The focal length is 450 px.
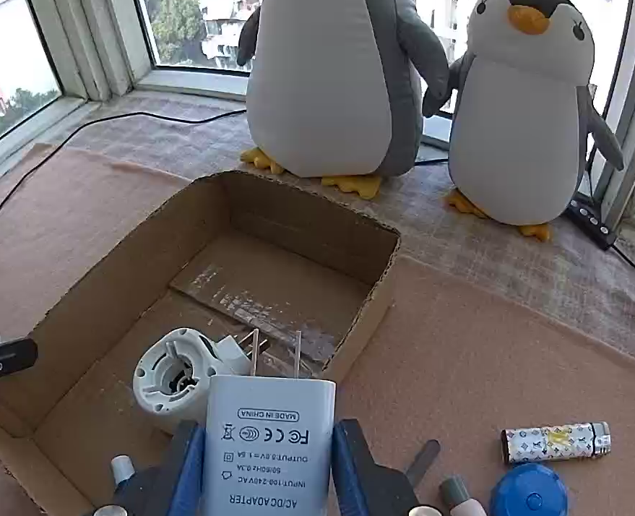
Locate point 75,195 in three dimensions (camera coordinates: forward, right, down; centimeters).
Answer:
(45.1, -27.0, -7.8)

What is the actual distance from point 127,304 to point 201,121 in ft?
1.036

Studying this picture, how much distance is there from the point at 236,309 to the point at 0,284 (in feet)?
0.847

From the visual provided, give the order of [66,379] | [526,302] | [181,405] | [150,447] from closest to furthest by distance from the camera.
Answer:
[181,405] < [150,447] < [66,379] < [526,302]

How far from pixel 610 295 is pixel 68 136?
2.253 feet

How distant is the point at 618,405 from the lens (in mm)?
257

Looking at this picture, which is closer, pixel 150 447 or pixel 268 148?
pixel 150 447

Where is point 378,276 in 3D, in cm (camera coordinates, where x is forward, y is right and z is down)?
(32.0, 4.4, 1.3)

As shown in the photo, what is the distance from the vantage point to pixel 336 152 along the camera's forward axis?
0.401m

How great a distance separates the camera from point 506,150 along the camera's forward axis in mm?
336

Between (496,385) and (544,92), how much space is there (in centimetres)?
21.8

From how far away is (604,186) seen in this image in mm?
381

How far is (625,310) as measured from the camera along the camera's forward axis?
12.43 inches

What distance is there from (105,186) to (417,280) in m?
0.346

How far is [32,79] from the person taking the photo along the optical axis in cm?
55.8

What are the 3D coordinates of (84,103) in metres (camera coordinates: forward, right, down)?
(0.627, -0.366, -0.264)

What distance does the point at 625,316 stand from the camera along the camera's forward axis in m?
0.312

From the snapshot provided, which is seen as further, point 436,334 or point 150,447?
point 436,334

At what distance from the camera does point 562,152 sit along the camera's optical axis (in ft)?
1.030

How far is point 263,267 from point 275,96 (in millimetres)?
164

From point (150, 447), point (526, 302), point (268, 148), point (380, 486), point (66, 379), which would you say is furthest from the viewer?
point (268, 148)

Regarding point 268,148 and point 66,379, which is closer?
point 66,379

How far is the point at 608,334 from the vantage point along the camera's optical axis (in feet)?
0.986
